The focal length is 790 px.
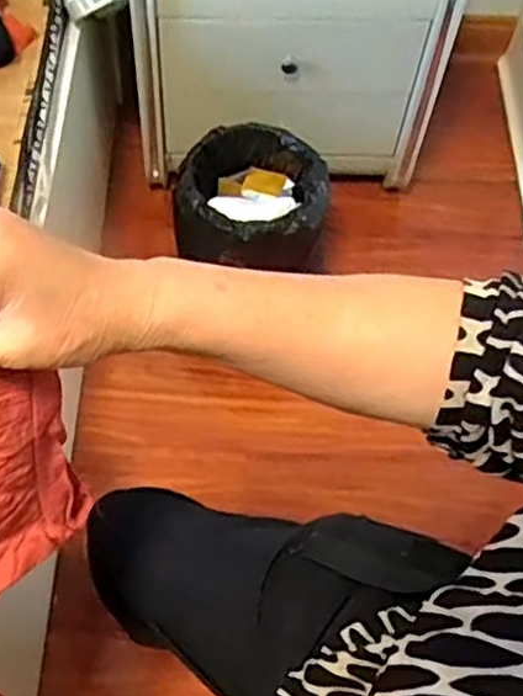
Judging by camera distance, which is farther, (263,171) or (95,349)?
(263,171)

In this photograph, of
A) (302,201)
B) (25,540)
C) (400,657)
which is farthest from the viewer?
(302,201)

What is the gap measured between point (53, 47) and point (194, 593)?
83.0cm

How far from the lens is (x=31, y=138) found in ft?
3.366

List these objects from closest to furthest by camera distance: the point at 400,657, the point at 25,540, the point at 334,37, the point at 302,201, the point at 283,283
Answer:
the point at 400,657, the point at 283,283, the point at 25,540, the point at 302,201, the point at 334,37

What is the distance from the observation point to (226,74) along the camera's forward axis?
49.76 inches

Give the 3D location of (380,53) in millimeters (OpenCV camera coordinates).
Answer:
(186, -466, 1330)

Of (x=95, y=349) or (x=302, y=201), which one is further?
(x=302, y=201)

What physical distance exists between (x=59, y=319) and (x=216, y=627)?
0.378 m

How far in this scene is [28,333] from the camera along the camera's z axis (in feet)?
1.157

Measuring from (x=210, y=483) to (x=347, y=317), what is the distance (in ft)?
2.746

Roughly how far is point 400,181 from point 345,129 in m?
0.176

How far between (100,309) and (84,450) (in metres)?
0.865

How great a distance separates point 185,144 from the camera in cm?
140.4

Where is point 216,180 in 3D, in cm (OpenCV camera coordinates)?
(-7.4, -26.4, 128.5)

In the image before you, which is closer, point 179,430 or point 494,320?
point 494,320

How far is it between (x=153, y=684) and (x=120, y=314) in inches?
32.65

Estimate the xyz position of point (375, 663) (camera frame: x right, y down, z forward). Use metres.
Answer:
(0.061, 0.168, 0.414)

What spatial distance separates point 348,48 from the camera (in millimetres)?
1329

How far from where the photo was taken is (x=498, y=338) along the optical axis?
40.1cm

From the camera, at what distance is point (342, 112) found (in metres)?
1.387

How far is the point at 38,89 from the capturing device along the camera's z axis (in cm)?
107.9

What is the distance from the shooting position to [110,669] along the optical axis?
41.57 inches
